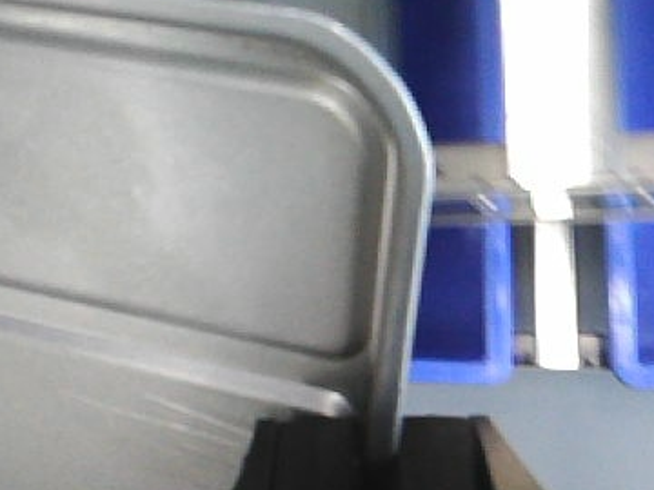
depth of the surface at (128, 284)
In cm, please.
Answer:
14.1 cm.
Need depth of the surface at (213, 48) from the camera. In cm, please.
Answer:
12.7 cm.
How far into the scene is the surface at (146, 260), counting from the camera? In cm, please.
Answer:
13.9 cm.
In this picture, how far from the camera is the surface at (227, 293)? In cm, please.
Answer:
13.6 cm.
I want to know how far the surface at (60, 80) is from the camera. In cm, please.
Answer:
13.7 cm.
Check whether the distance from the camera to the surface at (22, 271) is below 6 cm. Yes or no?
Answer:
No.
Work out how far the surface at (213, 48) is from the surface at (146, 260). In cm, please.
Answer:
3.5 cm.
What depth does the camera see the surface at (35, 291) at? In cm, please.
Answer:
14.6 cm.
